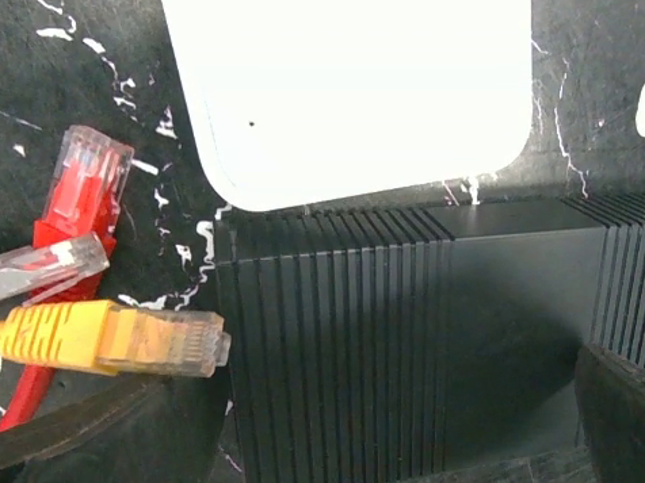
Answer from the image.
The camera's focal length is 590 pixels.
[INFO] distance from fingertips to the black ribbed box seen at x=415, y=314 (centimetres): 2
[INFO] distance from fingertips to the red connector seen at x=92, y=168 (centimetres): 8
